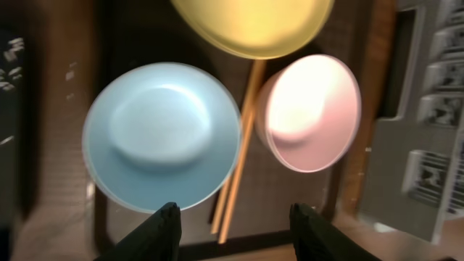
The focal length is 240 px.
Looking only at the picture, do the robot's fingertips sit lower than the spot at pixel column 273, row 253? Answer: No
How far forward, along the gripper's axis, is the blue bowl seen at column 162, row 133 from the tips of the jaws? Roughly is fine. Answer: About 0.13 metres
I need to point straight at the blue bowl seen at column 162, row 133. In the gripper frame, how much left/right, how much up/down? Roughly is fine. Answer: Left by 0.07 metres, then down by 0.03 metres
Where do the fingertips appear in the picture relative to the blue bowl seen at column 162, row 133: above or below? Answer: Below
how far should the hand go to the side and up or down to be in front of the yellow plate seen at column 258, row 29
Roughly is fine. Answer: Right by 0.03 metres, then up by 0.06 metres
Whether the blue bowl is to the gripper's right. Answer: No
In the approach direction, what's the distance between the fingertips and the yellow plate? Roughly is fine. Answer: About 0.19 metres
